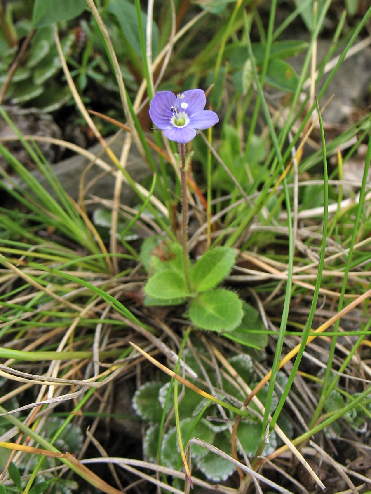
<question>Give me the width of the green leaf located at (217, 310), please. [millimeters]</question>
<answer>8 mm</answer>
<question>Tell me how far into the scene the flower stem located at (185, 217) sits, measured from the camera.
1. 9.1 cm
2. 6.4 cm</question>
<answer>1</answer>
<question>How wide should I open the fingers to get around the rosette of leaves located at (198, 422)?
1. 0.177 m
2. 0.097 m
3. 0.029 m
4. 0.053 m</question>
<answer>3</answer>
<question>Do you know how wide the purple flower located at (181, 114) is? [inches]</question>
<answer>0.5 in</answer>
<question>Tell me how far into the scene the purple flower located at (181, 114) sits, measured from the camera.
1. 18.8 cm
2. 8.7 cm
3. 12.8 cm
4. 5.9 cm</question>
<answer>2</answer>
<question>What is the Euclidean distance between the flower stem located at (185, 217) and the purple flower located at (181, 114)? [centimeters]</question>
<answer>1.8 cm</answer>
